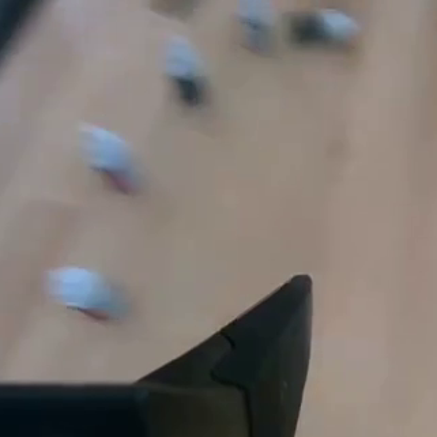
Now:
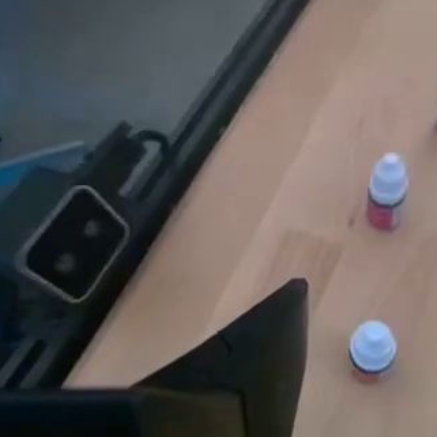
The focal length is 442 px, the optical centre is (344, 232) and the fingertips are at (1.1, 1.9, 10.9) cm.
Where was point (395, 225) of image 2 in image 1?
[136, 187]
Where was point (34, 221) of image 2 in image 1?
out of view
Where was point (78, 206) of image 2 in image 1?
out of view
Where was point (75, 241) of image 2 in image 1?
out of view
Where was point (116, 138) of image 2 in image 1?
out of view
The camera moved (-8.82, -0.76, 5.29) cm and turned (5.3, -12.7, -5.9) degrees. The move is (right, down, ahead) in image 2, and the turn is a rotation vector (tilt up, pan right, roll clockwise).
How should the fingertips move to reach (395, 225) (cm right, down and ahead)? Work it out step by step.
Match in image 1: (136, 187)
Lens distortion: small
With the camera's turn undone = (136, 187) rotated by (-5.3, 12.7, 5.9) degrees = (250, 215)
Shift in x = 250 - 395 = -145 px
Pixels from centre = 250 - 344 = -94 px
Depth = (focal length * move right - pixels from centre * move ahead) / shift = (442 * (-8.82) - (-94) * 5.29) / (-145) = (-3898.44 - (-497.26)) / (-145) = -3401.18 / (-145) = 23.5 cm
Right of the camera = (x - centre x) * depth / focal length = (395 - 344) * 23.5 / 442 = 2.7 cm
Down from the camera = (y - centre y) * depth / focal length = (225 - 232) * 23.5 / 442 = -0.4 cm
From the fingertips = (right, down, depth) - fingertips = (2.7, -0.4, 23.5) - (1.1, 1.9, 10.9) = (1.6, -2.3, 12.6) cm
If I closed now, would that point be between the fingertips? no
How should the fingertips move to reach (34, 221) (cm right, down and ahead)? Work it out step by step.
Match in image 1: out of view, so can't triangulate
Depth: about 17.5 cm
Right of the camera = (x - centre x) * depth / focal length = (34 - 344) * 17.5 / 442 = -12.3 cm
Down from the camera = (y - centre y) * depth / focal length = (221 - 232) * 17.5 / 442 = -0.4 cm
From the fingertips = (right, down, depth) - fingertips = (-12.3, -0.4, 17.5) - (1.1, 1.9, 10.9) = (-13.4, -2.3, 6.6) cm
If I closed now, would that point be between the fingertips? no
